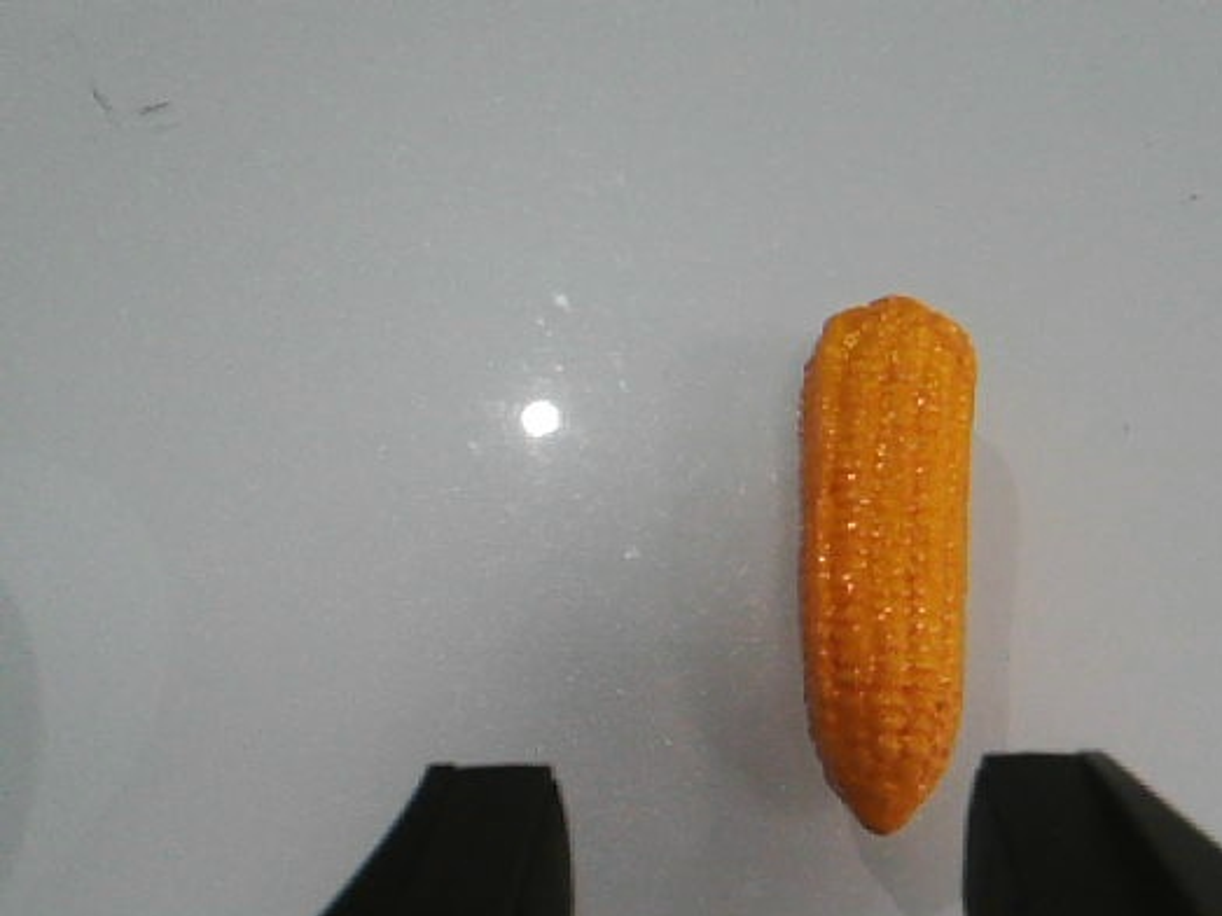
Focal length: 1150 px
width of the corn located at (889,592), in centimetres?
That'd be about 4.0 centimetres.
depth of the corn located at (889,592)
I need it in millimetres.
Its depth is about 264 millimetres.
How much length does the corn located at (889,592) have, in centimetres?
Approximately 13.3 centimetres.
